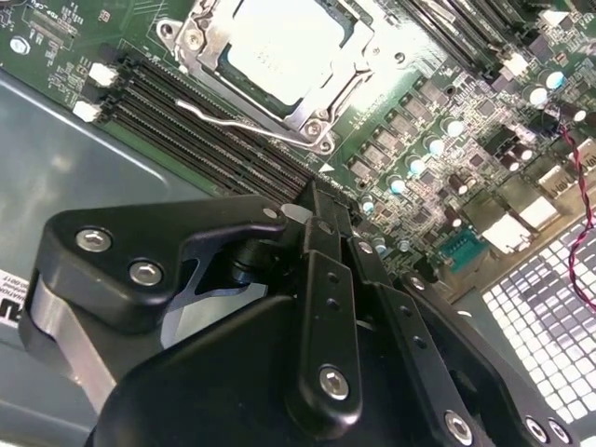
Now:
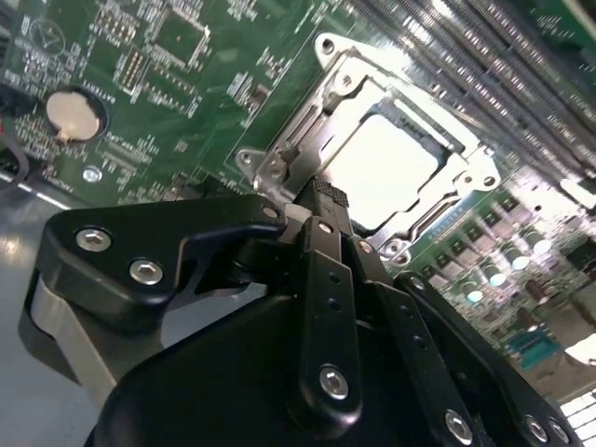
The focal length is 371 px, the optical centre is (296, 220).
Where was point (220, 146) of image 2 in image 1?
[141, 16]
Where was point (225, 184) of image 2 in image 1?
[150, 60]
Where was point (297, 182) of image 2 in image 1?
[214, 50]
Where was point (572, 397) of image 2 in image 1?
[492, 285]
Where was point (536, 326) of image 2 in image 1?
[460, 220]
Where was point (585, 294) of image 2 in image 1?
[507, 191]
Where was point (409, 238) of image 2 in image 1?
[328, 119]
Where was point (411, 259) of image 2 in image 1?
[334, 147]
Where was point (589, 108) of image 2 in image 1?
out of view
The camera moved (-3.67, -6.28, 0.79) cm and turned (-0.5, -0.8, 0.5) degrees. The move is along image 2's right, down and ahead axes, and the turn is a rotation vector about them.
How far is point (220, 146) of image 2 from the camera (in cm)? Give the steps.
Match in image 1: (141, 16)
Lens distortion: small
Corrected for the turn = (141, 16) rotated by (0.5, 0.8, -0.5) degrees = (145, 14)
Disparity in y = 14 − 146 = -132 px
Pixels from centre = 14 − 220 = -206 px
Depth = (focal length × move down − pixels from centre × move ahead) ÷ disparity = (371 × (-6.28) − (-206) × 0.79) ÷ (-132) = (-2329.88 − (-162.74)) ÷ (-132) = -2167.14 ÷ (-132) = 16.4 cm
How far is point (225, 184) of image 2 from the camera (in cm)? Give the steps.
Match in image 1: (150, 60)
Lens distortion: small
Corrected for the turn = (150, 60) rotated by (0.5, 0.8, -0.5) degrees = (154, 58)
Disparity in y = 58 − 184 = -126 px
Pixels from centre = 58 − 220 = -162 px
Depth = (focal length × move down − pixels from centre × move ahead) ÷ disparity = (371 × (-6.28) − (-162) × 0.79) ÷ (-126) = (-2329.88 − (-127.98)) ÷ (-126) = -2201.9 ÷ (-126) = 17.5 cm
